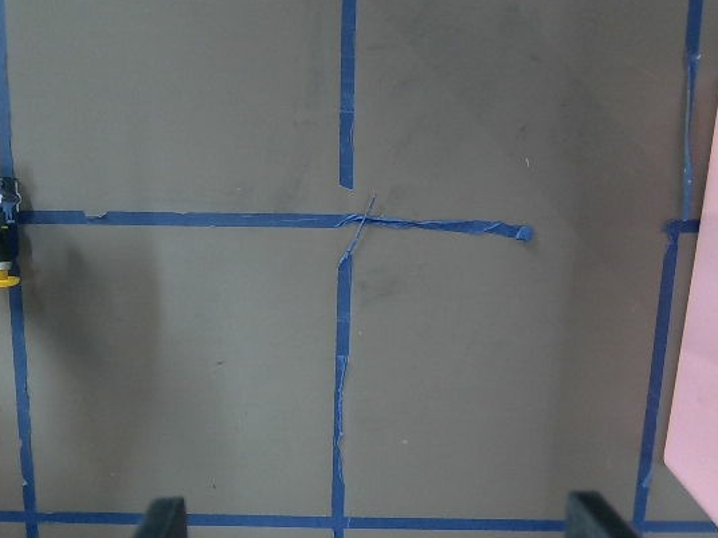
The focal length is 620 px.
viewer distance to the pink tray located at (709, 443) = 16.3 in
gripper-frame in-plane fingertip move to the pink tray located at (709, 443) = 9.5 in to the right and 2.9 in down
